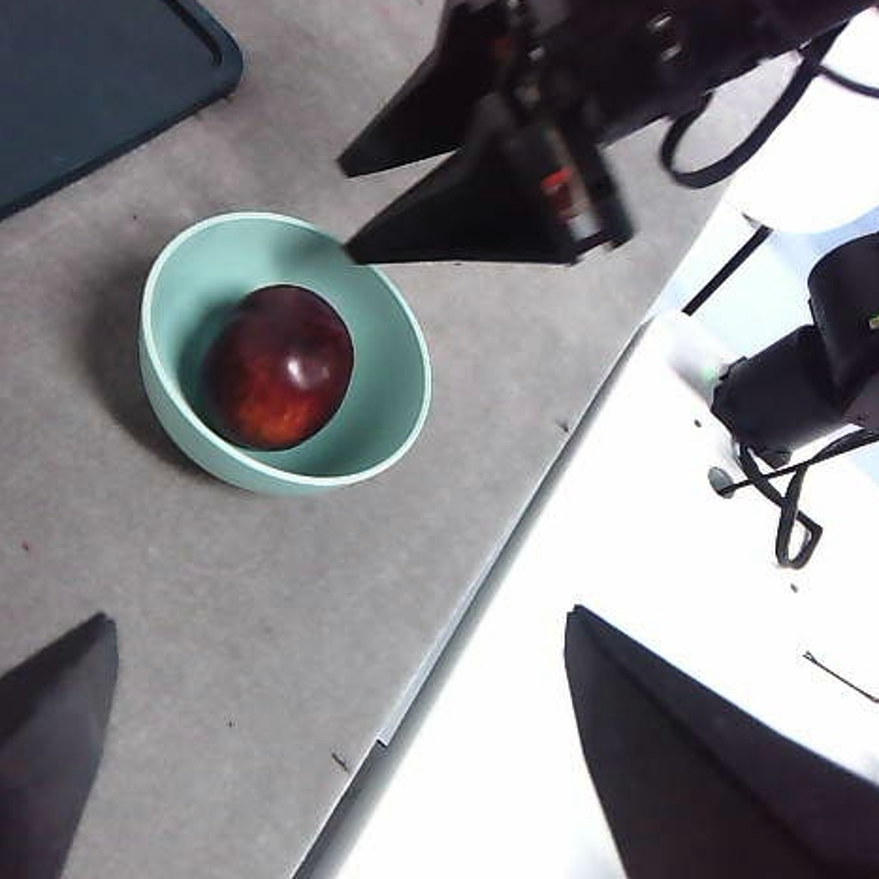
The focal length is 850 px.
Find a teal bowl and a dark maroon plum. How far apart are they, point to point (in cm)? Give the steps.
Teal bowl: at (230, 256), depth ≈ 35.7 cm
Dark maroon plum: at (281, 360), depth ≈ 32.9 cm
Gap across the image ≈ 5.1 cm
Depth gap = 35.7 - 32.9 = 2.8 cm
Distance = sqrt(gap across the image^2 + depth gap^2) = sqrt(5.1^2 + 2.8^2) = 5.8 cm
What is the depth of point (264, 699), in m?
0.323
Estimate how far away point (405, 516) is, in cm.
38.9
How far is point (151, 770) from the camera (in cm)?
29.5
